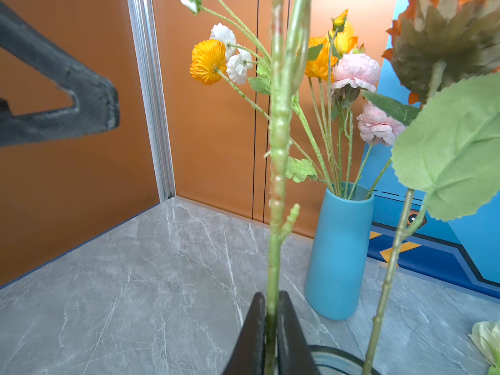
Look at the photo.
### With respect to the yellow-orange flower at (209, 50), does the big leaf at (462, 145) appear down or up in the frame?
down

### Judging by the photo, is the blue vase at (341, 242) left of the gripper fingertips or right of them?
right

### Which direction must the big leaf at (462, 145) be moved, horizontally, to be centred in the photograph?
left

